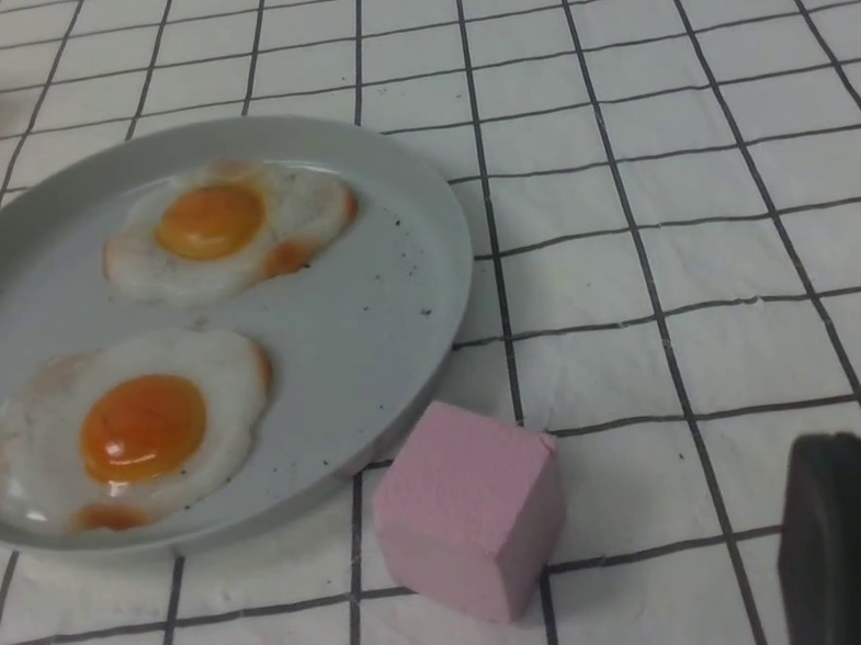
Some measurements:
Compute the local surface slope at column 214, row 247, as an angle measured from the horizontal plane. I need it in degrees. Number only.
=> 22
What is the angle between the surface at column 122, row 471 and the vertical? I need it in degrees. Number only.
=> 65
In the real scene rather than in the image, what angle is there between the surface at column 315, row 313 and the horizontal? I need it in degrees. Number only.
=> 1
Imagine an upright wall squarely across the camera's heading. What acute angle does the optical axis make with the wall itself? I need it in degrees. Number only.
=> 44
